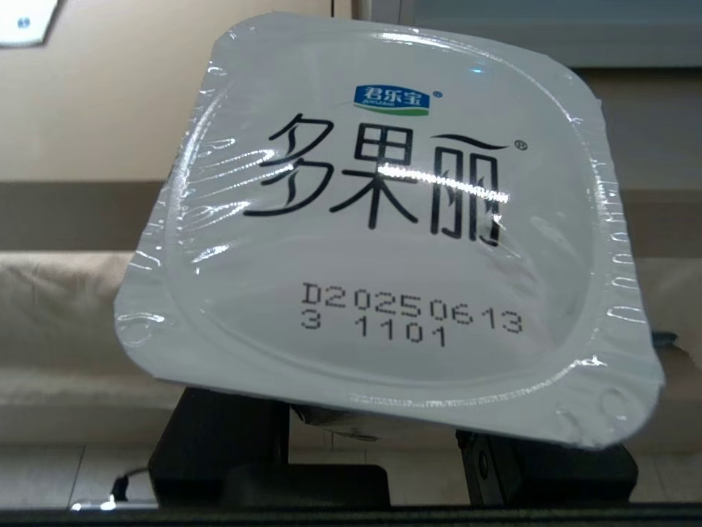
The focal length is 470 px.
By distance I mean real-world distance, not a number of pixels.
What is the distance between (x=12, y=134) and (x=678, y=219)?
524 millimetres

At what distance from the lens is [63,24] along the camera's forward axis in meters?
0.441

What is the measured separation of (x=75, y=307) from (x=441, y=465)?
0.837 meters

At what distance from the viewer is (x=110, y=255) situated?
658 mm

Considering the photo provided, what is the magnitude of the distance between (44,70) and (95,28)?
72 mm

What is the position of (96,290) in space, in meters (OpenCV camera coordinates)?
(-0.371, 0.040, 0.667)

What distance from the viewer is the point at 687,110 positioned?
0.390 metres

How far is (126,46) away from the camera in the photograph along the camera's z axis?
422mm

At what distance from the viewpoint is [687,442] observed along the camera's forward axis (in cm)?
103.0

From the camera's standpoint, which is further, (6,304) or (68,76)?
(6,304)

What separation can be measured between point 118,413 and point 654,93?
2.976ft

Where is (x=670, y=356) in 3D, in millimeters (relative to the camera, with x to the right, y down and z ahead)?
(530, 155, 812)

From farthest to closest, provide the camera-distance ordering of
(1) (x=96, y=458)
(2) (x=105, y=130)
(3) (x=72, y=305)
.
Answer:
(1) (x=96, y=458)
(3) (x=72, y=305)
(2) (x=105, y=130)

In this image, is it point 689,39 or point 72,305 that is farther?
point 72,305

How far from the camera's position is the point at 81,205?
351 mm

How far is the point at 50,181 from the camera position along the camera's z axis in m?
0.330

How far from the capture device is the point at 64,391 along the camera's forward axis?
0.740 m

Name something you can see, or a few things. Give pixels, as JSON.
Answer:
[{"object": "cup", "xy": [394, 241]}]
